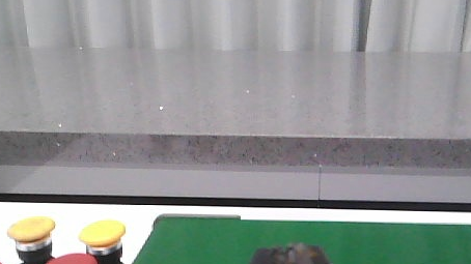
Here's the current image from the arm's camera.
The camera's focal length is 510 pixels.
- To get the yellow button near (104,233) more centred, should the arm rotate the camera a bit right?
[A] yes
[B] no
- [B] no
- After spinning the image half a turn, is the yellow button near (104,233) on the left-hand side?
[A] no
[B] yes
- [A] no
